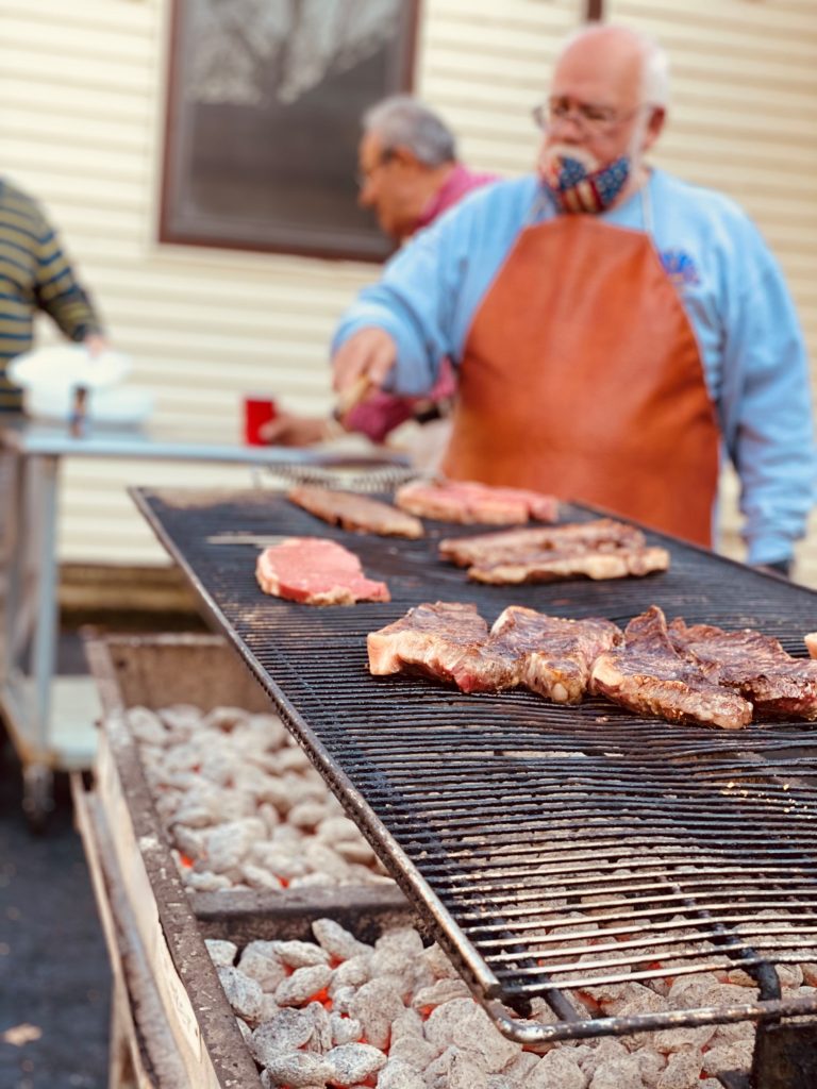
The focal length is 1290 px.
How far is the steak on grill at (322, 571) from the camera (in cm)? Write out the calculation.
Endpoints: (258, 584), (386, 585)
True size ≈ 27.0 cm
Apparent size = √((386 - 258)² + (585 - 584)²) = 128 px
Depth = focal length × true size / apparent size = 1290 × 27.0 / 128 = 272.1 cm
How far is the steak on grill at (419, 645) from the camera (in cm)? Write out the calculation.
Endpoints: (367, 637), (484, 642)
True size ≈ 20.0 cm
Apparent size = √((484 - 367)² + (642 - 637)²) = 117 px
Depth = focal length × true size / apparent size = 1290 × 20.0 / 117 = 220.5 cm
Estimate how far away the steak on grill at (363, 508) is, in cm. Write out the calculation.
Endpoints: (286, 496), (423, 528)
True size ≈ 37.8 cm
Apparent size = √((423 - 286)² + (528 - 496)²) = 141 px
Depth = focal length × true size / apparent size = 1290 × 37.8 / 141 = 345.8 cm
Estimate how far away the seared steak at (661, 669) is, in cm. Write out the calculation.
Endpoints: (631, 620), (738, 730)
True size ≈ 25.4 cm
Apparent size = √((738 - 631)² + (730 - 620)²) = 153 px
Depth = focal length × true size / apparent size = 1290 × 25.4 / 153 = 214.2 cm
